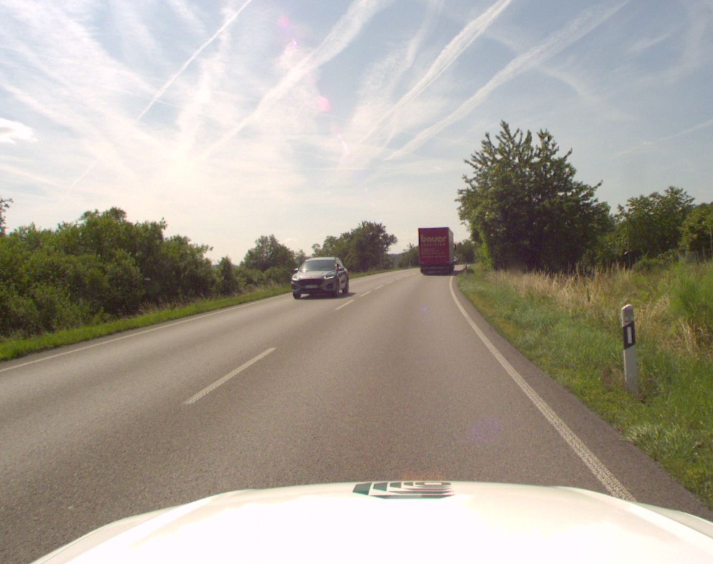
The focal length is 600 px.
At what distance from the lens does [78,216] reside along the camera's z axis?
105 ft

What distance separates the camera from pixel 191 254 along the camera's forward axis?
31.0 meters

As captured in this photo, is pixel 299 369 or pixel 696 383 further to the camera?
pixel 299 369

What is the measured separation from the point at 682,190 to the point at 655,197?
2608 mm

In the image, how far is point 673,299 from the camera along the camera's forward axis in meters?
10.3

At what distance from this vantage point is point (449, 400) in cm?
635

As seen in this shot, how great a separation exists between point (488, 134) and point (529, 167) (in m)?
3.86

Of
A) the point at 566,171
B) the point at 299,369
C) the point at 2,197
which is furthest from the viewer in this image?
the point at 2,197

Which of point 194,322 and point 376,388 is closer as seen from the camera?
point 376,388

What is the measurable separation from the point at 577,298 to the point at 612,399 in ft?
27.7

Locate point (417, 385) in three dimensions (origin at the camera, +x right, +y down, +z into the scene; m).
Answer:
(0.74, 1.19, 7.03)

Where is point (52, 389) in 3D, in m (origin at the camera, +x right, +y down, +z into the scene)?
(-3.71, 1.29, 7.71)

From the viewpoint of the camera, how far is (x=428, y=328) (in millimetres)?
12769

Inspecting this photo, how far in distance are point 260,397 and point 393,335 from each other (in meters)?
5.26

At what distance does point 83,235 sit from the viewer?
2705 centimetres

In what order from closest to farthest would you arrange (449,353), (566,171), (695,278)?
(449,353) → (695,278) → (566,171)

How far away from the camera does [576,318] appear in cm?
1239

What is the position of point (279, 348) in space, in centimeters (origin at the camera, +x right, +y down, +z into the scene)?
(-128, 110, 1040)

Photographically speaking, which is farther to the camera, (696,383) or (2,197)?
(2,197)

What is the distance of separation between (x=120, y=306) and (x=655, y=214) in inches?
1773

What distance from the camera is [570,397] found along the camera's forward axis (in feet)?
20.8

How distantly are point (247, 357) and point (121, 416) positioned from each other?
3.41 m

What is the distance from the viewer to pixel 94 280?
24038 millimetres
